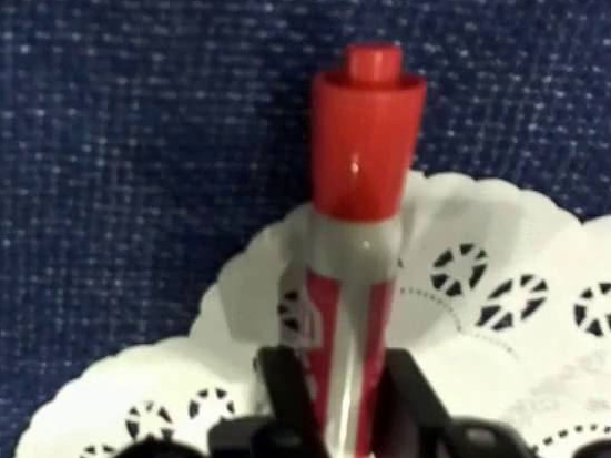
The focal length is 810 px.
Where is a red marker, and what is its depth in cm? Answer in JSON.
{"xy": [368, 97], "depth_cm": 13.0}
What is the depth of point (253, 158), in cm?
15.2
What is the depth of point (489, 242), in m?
0.162
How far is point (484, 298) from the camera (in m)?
0.169
